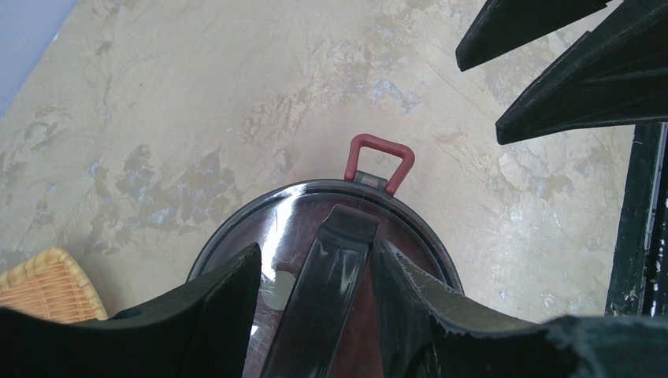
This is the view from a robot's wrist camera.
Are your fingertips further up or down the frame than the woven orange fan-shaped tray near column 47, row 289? up
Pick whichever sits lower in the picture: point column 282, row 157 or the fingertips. the fingertips
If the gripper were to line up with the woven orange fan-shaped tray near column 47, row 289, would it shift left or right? left
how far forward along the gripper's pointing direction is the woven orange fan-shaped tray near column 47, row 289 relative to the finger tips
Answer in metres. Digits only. 0.07
